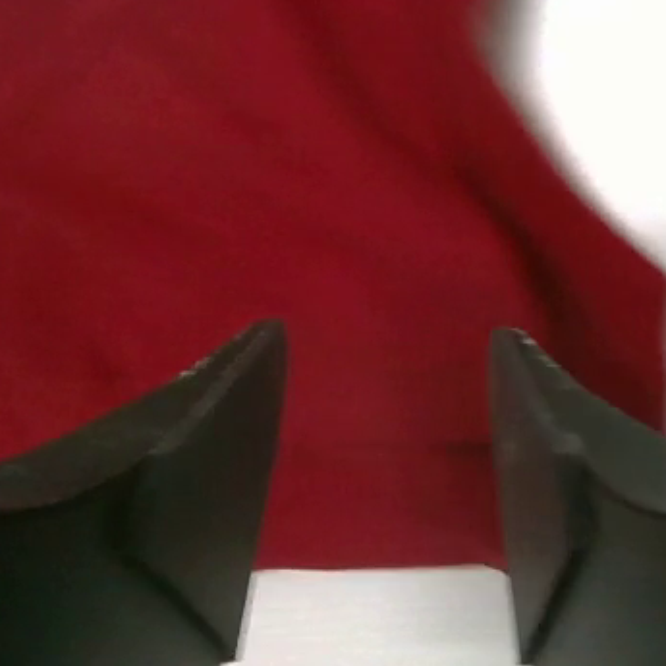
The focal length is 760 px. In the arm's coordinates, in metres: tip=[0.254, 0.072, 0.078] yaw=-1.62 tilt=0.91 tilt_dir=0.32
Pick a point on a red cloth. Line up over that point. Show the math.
Red cloth: at (159, 93)
Where the gripper would land: (490, 312)
Offset right in the picture ~ -0.112 m
Offset up in the picture ~ 0.065 m
Picture right, in the arm's axes = (cos(yaw), sin(yaw)) = (cos(-1.62), sin(-1.62)) = (-0.049, -0.999)
Picture up, in the arm's axes = (-sin(yaw), cos(yaw)) = (0.999, -0.049)
Move = offset right * picture right + offset up * picture up = -0.112 * (-0.049, -0.999) + 0.065 * (0.999, -0.049) = (0.070, 0.109) m
New position = tip + move = (0.254, 0.072) + (0.070, 0.109) = (0.324, 0.181) m
Distance to move = sqrt(0.070**2 + 0.109**2) = 0.130 m
Lined up to begin with (within 0.02 m)? 0.130 >= 0.02, so no
